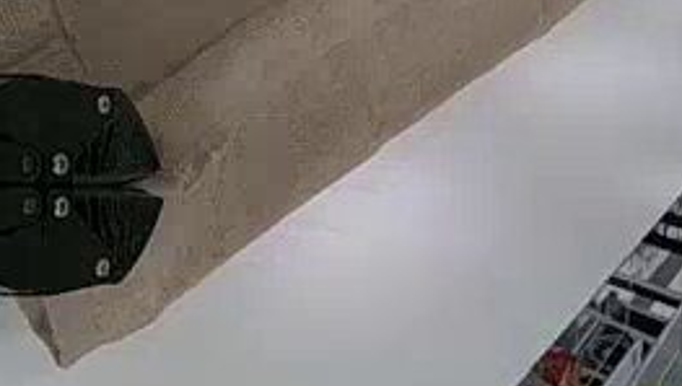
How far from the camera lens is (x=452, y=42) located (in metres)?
0.379

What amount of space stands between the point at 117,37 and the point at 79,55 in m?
0.019

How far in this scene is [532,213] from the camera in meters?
0.557

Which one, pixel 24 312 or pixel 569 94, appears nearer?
pixel 24 312

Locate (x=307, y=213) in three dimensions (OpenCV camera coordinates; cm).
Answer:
(-2.1, 1.3, 35.1)

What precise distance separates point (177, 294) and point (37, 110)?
0.154 metres

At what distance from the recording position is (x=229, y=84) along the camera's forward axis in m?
0.267

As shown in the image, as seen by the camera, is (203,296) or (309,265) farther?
(309,265)

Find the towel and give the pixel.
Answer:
[309, 81]

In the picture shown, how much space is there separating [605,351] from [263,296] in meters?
2.244

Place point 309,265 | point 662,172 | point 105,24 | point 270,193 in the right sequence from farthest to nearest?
point 662,172
point 309,265
point 270,193
point 105,24

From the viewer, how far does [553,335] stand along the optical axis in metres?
0.676

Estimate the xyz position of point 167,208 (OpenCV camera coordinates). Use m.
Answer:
(-0.082, 0.007, 0.268)

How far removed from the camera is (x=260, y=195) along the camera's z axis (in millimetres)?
305

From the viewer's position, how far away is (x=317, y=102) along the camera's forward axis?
1.035 feet

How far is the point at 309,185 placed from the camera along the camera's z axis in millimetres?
323

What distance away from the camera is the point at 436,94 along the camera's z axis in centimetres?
37.8

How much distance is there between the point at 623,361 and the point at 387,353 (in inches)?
78.40
